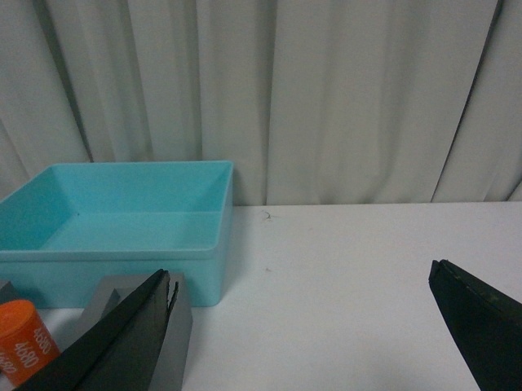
To bring the jaws onto the square-recess cube located at (181,334) vertically in the wrist view, the gripper should travel 22.0 centimeters down.
Measured at the fingertips, my distance to the box located at (123,269) is 32.4 centimeters.
The planar move that aligns the end effector with the cylinder located at (20,337) is 23.2 centimeters left and 19.1 centimeters down.
The photo places the square-recess cube located at (181,334) at a depth of 33.6 centimeters.
I need to move sideways to line up with the square-recess cube located at (181,334), and the move is 9.2 centimeters left.
The cylinder located at (20,337) lies at roughly 29.8 centimeters from the camera.
